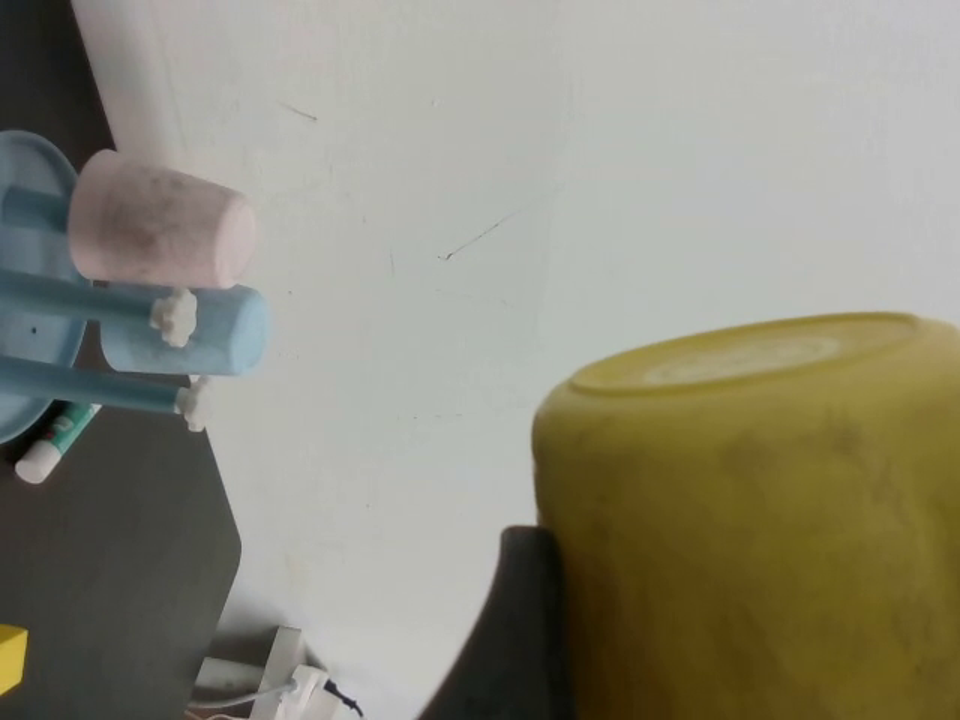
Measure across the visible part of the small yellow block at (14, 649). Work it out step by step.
Real span ~ 3.3 cm
Edges: (14, 627), (14, 686)
Apparent span = 686 - 627 = 59 px
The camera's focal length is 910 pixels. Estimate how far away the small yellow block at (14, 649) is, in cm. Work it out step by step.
Depth = focal length * real span / apparent span = 910 * 3.3 / 59 = 50.9 cm
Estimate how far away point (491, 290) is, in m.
0.702
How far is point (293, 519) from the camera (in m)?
0.964
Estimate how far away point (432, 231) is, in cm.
67.5
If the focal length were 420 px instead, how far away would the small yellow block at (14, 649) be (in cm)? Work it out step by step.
Depth = focal length * real span / apparent span = 420 * 3.3 / 59 = 23.5 cm
